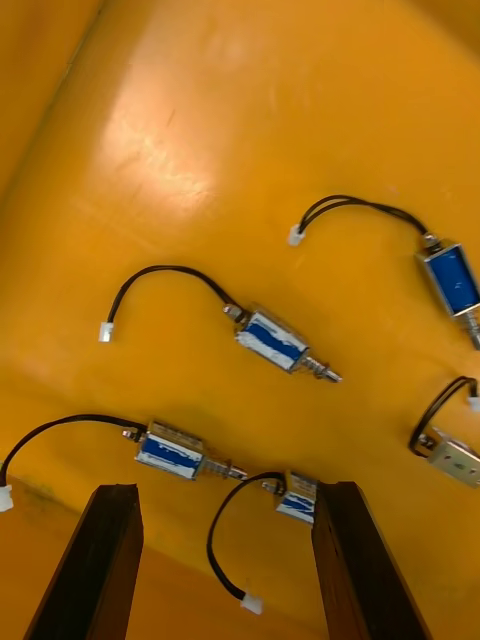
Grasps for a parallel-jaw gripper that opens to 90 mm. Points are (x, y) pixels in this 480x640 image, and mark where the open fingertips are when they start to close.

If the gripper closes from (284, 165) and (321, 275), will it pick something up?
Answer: Yes

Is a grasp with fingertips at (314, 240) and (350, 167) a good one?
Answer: No

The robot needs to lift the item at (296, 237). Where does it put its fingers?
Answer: [[325, 167], [343, 237]]

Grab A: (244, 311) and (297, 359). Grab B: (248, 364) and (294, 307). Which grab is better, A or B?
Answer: B

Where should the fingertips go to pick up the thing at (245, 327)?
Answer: [[234, 362], [291, 295]]

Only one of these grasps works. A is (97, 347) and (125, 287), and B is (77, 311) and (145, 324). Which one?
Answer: B

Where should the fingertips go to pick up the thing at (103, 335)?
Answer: [[80, 309], [142, 323]]

